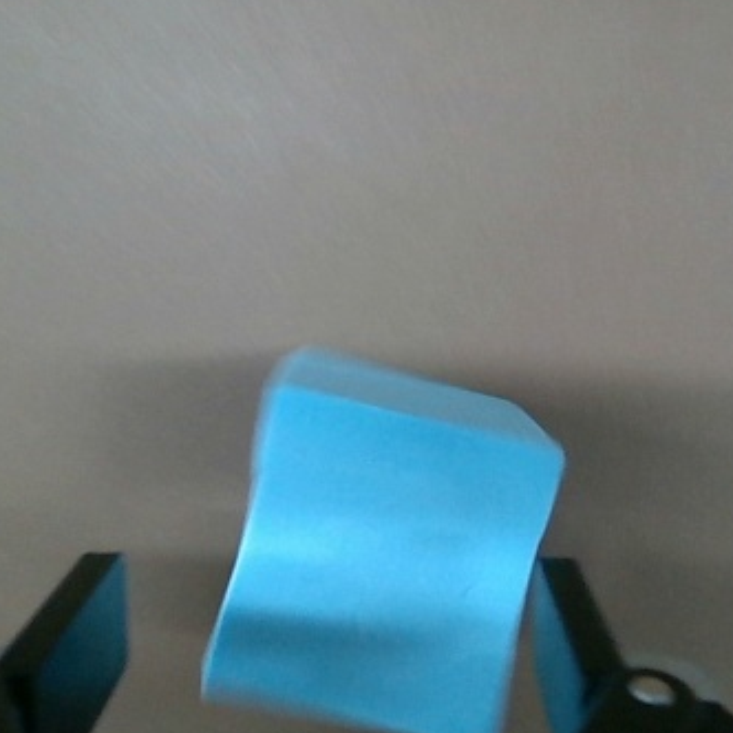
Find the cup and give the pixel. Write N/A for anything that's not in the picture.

N/A

